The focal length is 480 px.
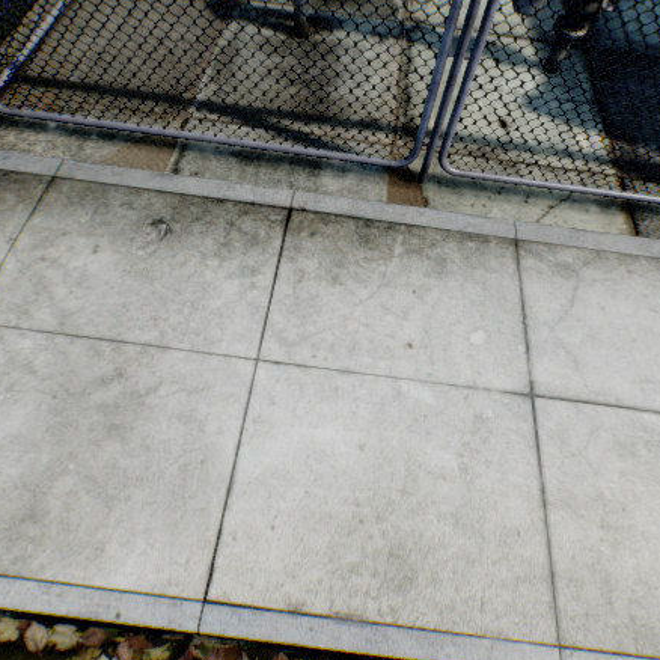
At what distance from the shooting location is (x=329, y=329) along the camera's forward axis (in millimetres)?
3392

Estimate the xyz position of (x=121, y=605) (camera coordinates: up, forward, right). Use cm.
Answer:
(-137, 265, -105)

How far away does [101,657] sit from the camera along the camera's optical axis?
271 cm

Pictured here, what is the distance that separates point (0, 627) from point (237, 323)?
6.59 ft

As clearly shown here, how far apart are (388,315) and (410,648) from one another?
6.27ft

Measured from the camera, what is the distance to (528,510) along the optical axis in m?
2.94

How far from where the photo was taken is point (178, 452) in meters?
2.99

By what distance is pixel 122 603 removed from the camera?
2.66 meters

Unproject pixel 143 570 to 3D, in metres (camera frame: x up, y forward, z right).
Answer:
(-1.24, 2.72, -0.97)

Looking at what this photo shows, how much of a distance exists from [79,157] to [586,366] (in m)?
4.29

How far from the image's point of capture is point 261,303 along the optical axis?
3.45m

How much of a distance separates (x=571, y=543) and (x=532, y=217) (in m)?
2.44

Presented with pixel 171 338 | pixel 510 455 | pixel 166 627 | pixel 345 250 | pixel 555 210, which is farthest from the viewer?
pixel 555 210

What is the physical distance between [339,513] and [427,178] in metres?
2.76

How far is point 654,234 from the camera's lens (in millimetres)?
3939

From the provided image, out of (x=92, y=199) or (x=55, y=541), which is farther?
(x=92, y=199)

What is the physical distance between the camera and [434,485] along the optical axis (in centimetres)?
298

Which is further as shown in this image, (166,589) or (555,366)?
(555,366)

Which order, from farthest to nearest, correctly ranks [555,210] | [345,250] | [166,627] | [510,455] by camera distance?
[555,210] → [345,250] → [510,455] → [166,627]

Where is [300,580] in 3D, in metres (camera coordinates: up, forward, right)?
(-1.31, 2.74, -0.15)

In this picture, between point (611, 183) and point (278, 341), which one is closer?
point (278, 341)

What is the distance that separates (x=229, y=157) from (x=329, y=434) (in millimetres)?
2502

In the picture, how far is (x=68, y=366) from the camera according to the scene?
3.18m
